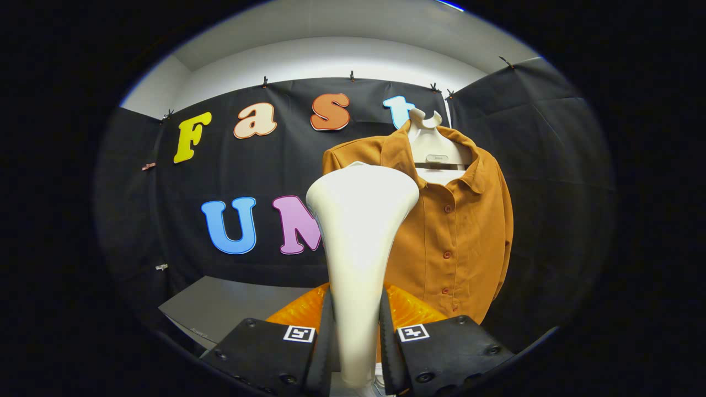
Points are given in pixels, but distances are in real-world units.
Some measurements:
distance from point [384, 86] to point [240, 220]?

around 117.2 cm

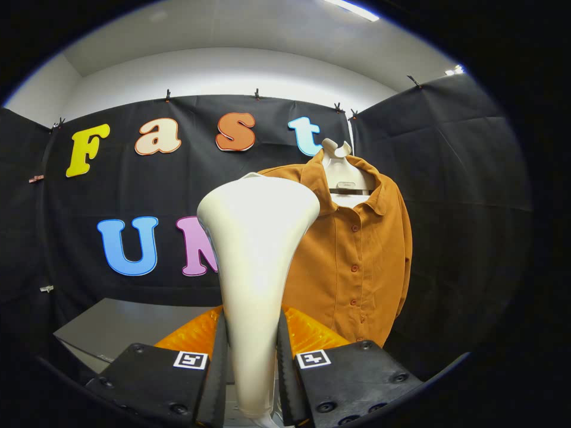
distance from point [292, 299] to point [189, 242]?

around 61.7 cm

